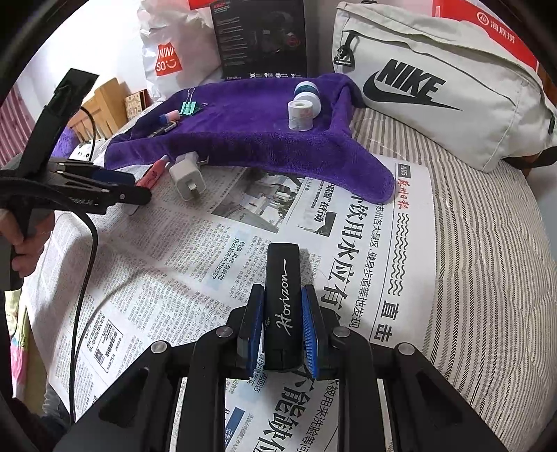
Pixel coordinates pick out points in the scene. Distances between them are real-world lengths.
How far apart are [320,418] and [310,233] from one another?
121 mm

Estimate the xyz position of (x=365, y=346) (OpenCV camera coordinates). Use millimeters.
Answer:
(31, 41, 68)

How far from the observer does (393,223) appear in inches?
5.79

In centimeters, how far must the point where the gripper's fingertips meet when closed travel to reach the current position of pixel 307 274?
1.9

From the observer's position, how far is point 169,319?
12.0 centimetres

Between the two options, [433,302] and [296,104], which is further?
[296,104]

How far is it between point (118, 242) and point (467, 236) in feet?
1.051

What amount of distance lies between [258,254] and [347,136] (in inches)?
4.44

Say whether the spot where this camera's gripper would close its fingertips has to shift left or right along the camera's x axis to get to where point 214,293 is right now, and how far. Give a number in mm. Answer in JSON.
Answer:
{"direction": "left", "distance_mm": 45}

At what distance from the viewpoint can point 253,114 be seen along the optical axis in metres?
0.267

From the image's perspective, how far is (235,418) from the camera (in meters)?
0.086

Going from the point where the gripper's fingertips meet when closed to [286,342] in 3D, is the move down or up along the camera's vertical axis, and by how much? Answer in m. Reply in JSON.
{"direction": "down", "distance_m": 0.019}

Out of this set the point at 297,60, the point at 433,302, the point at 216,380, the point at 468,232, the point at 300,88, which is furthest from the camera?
the point at 297,60

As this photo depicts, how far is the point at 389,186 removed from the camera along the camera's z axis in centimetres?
14.9

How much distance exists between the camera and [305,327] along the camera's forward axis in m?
0.095

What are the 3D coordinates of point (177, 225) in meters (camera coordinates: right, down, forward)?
(-0.090, -0.009, 0.167)

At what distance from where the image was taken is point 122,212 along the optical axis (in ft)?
0.611

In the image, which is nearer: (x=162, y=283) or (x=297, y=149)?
(x=162, y=283)

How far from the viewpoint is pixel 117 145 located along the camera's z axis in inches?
8.82

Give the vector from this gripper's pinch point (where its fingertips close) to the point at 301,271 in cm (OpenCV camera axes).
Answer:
(1.1, -1.4, 0.6)

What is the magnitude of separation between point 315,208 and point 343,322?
88 millimetres

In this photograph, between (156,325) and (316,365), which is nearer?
(316,365)

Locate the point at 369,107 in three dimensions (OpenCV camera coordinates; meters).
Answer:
(0.136, -0.204, 0.275)

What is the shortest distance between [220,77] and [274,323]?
55.1cm

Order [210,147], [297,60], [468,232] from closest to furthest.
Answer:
[468,232] → [210,147] → [297,60]

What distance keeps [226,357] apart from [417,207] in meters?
0.170

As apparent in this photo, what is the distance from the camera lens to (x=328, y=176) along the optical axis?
174 mm
